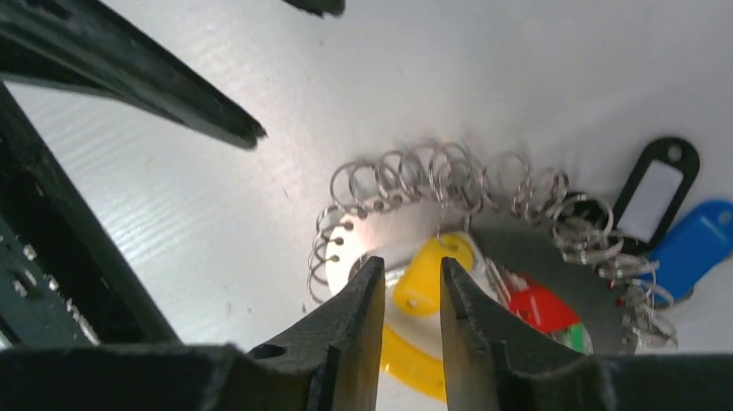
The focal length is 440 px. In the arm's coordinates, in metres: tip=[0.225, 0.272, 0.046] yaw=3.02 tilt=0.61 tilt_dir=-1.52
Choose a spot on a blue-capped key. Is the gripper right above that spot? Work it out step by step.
Blue-capped key: pixel (701, 241)
Spot straight below the gripper: (423, 228)
Gap right in the picture ≈ 0.112 m
Gap up in the picture ≈ 0.001 m
Picture right, in the arm's axes = (cos(yaw), sin(yaw)) = (cos(3.02), sin(3.02)) = (-0.993, 0.121)
Picture up, in the arm's axes = (-sin(yaw), cos(yaw)) = (-0.121, -0.993)
Move = gap right * picture right + gap up * picture up = 0.112 * (-0.993, 0.121) + 0.001 * (-0.121, -0.993) = (-0.111, 0.013) m
Target = tip + move = (0.225, 0.272) + (-0.111, 0.013) = (0.114, 0.285) m
Length of the move = sqrt((-0.111)^2 + 0.013^2) = 0.112 m
Lined up (within 0.02 m)? 0.112 >= 0.02, so no
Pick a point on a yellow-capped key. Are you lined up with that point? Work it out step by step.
Yellow-capped key: pixel (417, 291)
Spot straight below the gripper: (423, 228)
Gap right in the picture ≈ -0.001 m
Gap up in the picture ≈ -0.025 m
Picture right, in the arm's axes = (cos(yaw), sin(yaw)) = (cos(3.02), sin(3.02)) = (-0.993, 0.121)
Picture up, in the arm's axes = (-sin(yaw), cos(yaw)) = (-0.121, -0.993)
Move = gap right * picture right + gap up * picture up = -0.001 * (-0.993, 0.121) + (-0.025) * (-0.121, -0.993) = (0.004, 0.025) m
Target = tip + move = (0.225, 0.272) + (0.004, 0.025) = (0.229, 0.297) m
Length of the move = sqrt(0.004^2 + 0.025^2) = 0.025 m
Lined up (within 0.02 m)? 0.025 >= 0.02, so no
